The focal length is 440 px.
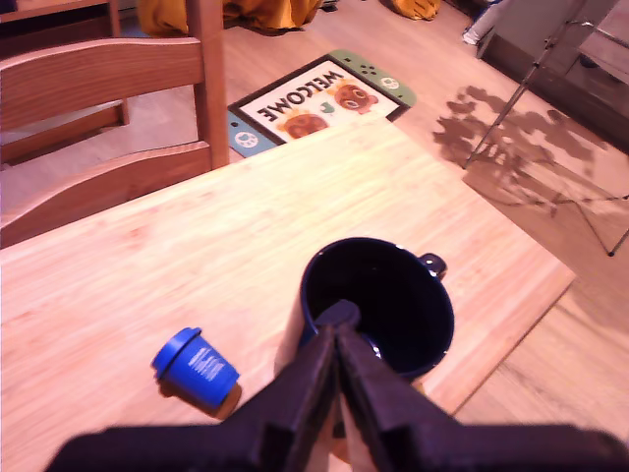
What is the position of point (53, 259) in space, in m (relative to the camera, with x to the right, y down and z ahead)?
(-0.179, 0.013, 0.303)

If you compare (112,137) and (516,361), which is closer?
(516,361)

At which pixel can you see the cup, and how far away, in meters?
(378,305), 0.281 meters

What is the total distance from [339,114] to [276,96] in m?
0.245

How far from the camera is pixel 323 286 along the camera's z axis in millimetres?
259

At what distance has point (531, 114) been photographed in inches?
81.04

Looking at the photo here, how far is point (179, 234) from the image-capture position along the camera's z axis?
0.337m

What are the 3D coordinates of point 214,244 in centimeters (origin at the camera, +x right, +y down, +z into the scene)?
(-7.9, 0.3, 33.9)

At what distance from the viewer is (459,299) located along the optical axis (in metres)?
0.358

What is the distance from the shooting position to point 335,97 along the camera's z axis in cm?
174.8

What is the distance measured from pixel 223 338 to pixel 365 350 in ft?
0.674

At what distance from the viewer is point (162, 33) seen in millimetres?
1741

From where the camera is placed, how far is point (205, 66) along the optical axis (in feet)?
1.653

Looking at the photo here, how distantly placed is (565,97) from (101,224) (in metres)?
2.308

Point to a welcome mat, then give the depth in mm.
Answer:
(314, 97), 1715 mm

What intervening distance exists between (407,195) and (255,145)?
112.3 cm

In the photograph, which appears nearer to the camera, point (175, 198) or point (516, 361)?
point (175, 198)

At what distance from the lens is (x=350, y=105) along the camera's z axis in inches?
68.49

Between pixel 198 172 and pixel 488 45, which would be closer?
pixel 198 172
